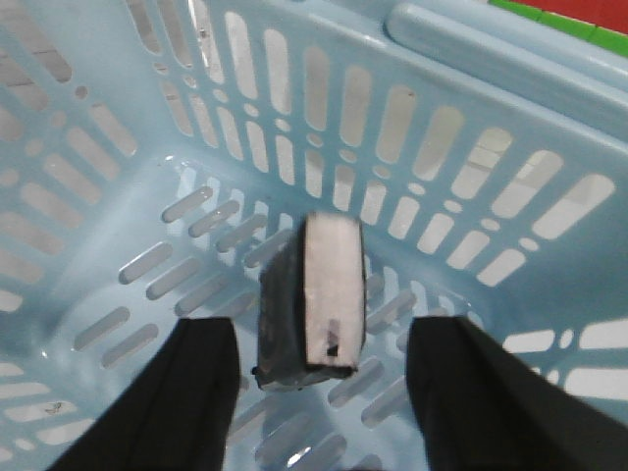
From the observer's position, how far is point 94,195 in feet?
1.002

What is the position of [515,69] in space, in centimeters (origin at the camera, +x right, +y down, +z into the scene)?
(6.6, -5.0, 15.7)

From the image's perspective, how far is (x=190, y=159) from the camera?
34.5cm

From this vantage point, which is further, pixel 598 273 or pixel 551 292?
pixel 551 292

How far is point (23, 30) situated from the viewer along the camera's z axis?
8.45 inches

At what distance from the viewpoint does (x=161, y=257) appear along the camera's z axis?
0.321 metres

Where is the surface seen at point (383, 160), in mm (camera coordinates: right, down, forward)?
(35, -31, 233)

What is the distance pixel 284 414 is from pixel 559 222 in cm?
18.3

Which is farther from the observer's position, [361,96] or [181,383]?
[361,96]

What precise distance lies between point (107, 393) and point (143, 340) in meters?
0.036

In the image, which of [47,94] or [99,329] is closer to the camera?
[47,94]

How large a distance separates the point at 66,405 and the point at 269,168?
188 mm

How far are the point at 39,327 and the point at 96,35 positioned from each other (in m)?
0.178

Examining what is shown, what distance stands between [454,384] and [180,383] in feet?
0.169

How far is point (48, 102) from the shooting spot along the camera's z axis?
0.247 m

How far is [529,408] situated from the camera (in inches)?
3.07

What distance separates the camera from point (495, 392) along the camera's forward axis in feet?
0.286

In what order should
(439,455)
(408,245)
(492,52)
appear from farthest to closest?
1. (408,245)
2. (492,52)
3. (439,455)

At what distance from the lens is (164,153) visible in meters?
0.345

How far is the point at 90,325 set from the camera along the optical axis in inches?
11.90

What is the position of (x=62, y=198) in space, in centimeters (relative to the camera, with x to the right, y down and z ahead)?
(-14.4, -1.5, 28.1)

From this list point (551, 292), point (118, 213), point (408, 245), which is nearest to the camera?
point (551, 292)
